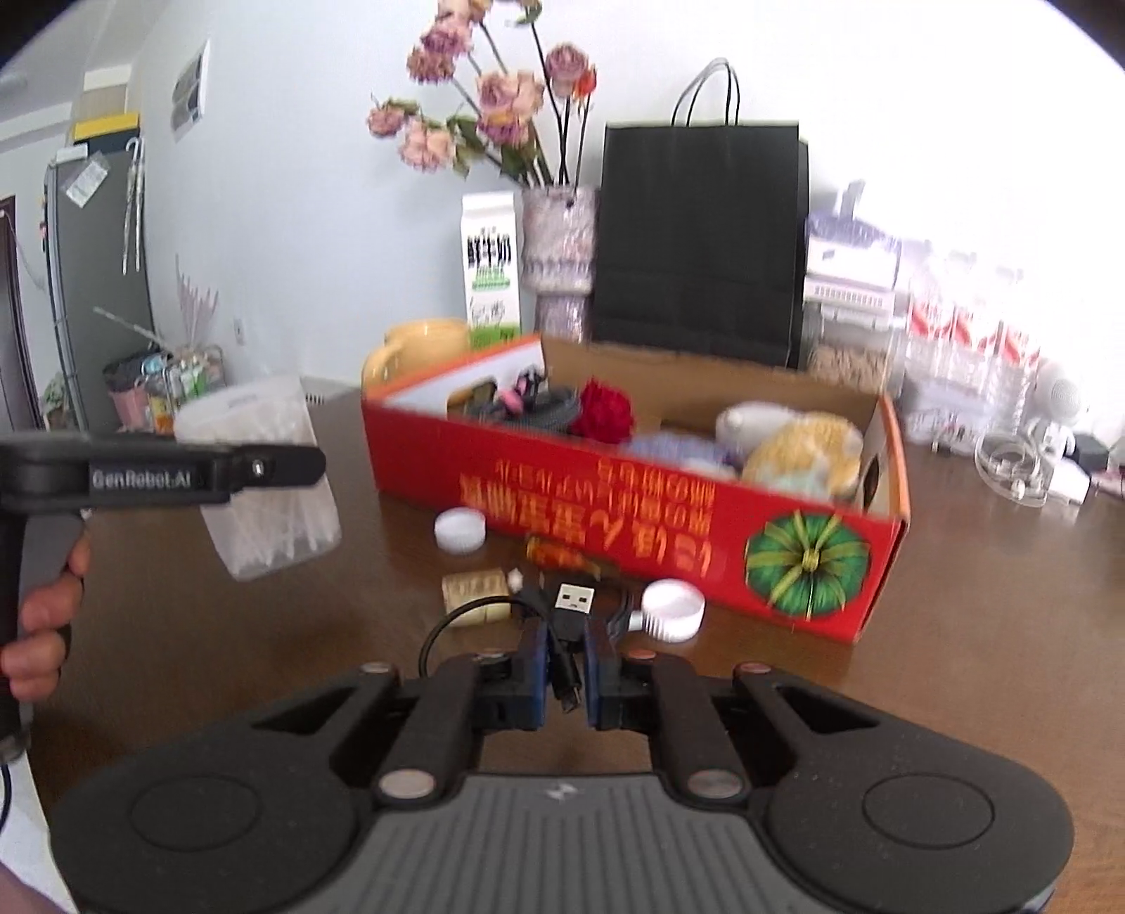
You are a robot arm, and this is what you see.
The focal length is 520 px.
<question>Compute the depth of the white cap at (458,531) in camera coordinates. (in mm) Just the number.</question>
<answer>296</answer>
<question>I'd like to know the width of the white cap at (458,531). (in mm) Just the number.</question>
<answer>30</answer>
